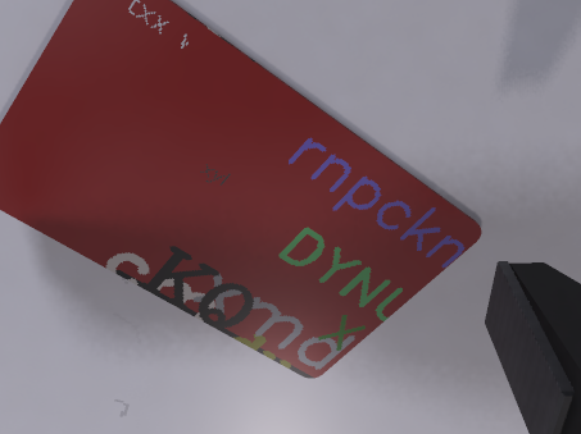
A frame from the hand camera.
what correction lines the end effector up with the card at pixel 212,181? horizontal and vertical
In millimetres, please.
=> 3 millimeters to the left, then 11 millimeters up.
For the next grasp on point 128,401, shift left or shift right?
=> Left.
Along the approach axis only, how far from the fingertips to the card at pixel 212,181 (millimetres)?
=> Roughly 18 millimeters.
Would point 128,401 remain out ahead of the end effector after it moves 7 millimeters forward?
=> Yep.
